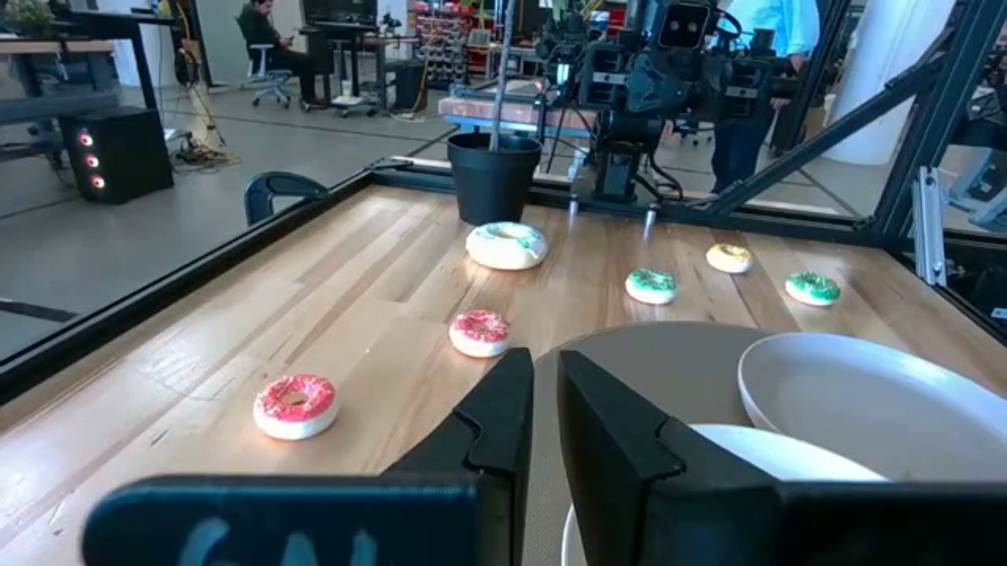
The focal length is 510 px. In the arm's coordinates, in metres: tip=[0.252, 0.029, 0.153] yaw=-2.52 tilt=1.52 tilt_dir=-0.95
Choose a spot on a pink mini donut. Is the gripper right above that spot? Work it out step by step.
Pink mini donut: pixel (295, 409)
Spot straight below the gripper: below the image
Error right in the image ≈ -0.135 m
Error up in the image ≈ 0.169 m
Image right, in the arm's axes = (cos(yaw), sin(yaw)) = (cos(-2.52), sin(-2.52)) = (-0.813, -0.582)
Image up, in the arm's axes = (-sin(yaw), cos(yaw)) = (0.582, -0.813)
Move = error right × image right + error up × image up = -0.135 × (-0.813, -0.582) + 0.169 × (0.582, -0.813) = (0.208, -0.059) m
New position = tip + move = (0.252, 0.029) + (0.208, -0.059) = (0.460, -0.030) m
Distance to move = √(0.208² + (-0.059)²) = 0.216 m
Lined up (within 0.02 m)? 0.216 ≥ 0.02, so no
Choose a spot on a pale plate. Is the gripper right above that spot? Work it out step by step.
Pale plate: pixel (852, 395)
Spot straight below the gripper: below the image
Error right in the image ≈ 0.260 m
Error up in the image ≈ 0.226 m
Image right, in the arm's axes = (cos(yaw), sin(yaw)) = (cos(-2.52), sin(-2.52)) = (-0.813, -0.582)
Image up, in the arm's axes = (-sin(yaw), cos(yaw)) = (0.582, -0.813)
Move = error right × image right + error up × image up = 0.260 × (-0.813, -0.582) + 0.226 × (0.582, -0.813) = (-0.080, -0.335) m
New position = tip + move = (0.252, 0.029) + (-0.080, -0.335) = (0.172, -0.306) m
Distance to move = √((-0.080)² + (-0.335)²) = 0.344 m
Lined up (within 0.02 m)? 0.344 ≥ 0.02, so no
